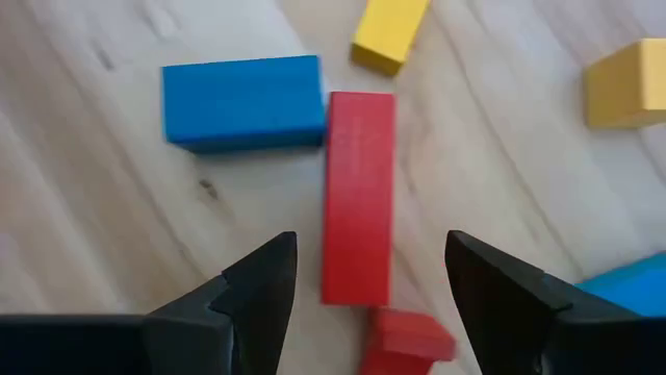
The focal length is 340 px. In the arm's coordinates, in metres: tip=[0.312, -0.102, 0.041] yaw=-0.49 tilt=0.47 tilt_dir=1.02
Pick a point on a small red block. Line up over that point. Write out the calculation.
Small red block: at (409, 339)
Going straight down, the gripper lands at: (360, 243)
Offset right in the image ≈ 0.017 m
Offset up in the image ≈ -0.034 m
Image right, in the arm's axes = (cos(yaw), sin(yaw)) = (cos(-0.49), sin(-0.49)) = (0.882, -0.471)
Image up, in the arm's axes = (-sin(yaw), cos(yaw)) = (0.471, 0.882)
Move = offset right · image right + offset up · image up = 0.017 · (0.882, -0.471) + (-0.034) · (0.471, 0.882) = (-0.001, -0.038) m
Goal = tip + move = (0.312, -0.102) + (-0.001, -0.038) = (0.311, -0.140) m
Distance to move = √((-0.001)² + (-0.038)²) = 0.038 m
Lined up already (within 0.02 m)? 0.038 ≥ 0.02, so no
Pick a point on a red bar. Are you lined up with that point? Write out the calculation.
Red bar: at (358, 193)
Going straight down, the gripper lands at: (360, 243)
Offset right in the image ≈ -0.001 m
Offset up in the image ≈ 0.021 m
Image right, in the arm's axes = (cos(yaw), sin(yaw)) = (cos(-0.49), sin(-0.49)) = (0.882, -0.471)
Image up, in the arm's axes = (-sin(yaw), cos(yaw)) = (0.471, 0.882)
Move = offset right · image right + offset up · image up = -0.001 · (0.882, -0.471) + 0.021 · (0.471, 0.882) = (0.009, 0.019) m
Goal = tip + move = (0.312, -0.102) + (0.009, 0.019) = (0.321, -0.083) m
Distance to move = √(0.009² + 0.019²) = 0.021 m
Lined up (within 0.02 m)? 0.021 ≥ 0.02, so no
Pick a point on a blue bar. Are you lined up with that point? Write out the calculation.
Blue bar: at (242, 101)
Going straight down, the gripper lands at: (360, 243)
Offset right in the image ≈ -0.047 m
Offset up in the image ≈ 0.053 m
Image right, in the arm's axes = (cos(yaw), sin(yaw)) = (cos(-0.49), sin(-0.49)) = (0.882, -0.471)
Image up, in the arm's axes = (-sin(yaw), cos(yaw)) = (0.471, 0.882)
Move = offset right · image right + offset up · image up = -0.047 · (0.882, -0.471) + 0.053 · (0.471, 0.882) = (-0.016, 0.069) m
Goal = tip + move = (0.312, -0.102) + (-0.016, 0.069) = (0.296, -0.033) m
Distance to move = √((-0.016)² + 0.069²) = 0.071 m
Lined up (within 0.02 m)? 0.071 ≥ 0.02, so no
